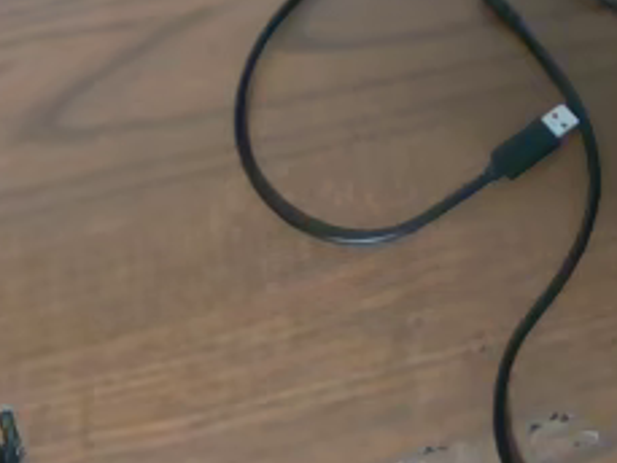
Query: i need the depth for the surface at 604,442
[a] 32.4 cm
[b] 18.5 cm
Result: a
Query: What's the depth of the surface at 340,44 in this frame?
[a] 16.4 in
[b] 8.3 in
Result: a
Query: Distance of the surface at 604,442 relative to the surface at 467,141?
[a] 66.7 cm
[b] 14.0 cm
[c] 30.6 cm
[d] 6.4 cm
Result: b
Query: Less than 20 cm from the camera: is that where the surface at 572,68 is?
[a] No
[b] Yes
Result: a
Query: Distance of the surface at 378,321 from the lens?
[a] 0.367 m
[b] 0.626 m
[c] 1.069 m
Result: a
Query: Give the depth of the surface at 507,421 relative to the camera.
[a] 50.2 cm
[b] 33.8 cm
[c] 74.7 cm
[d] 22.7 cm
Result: b
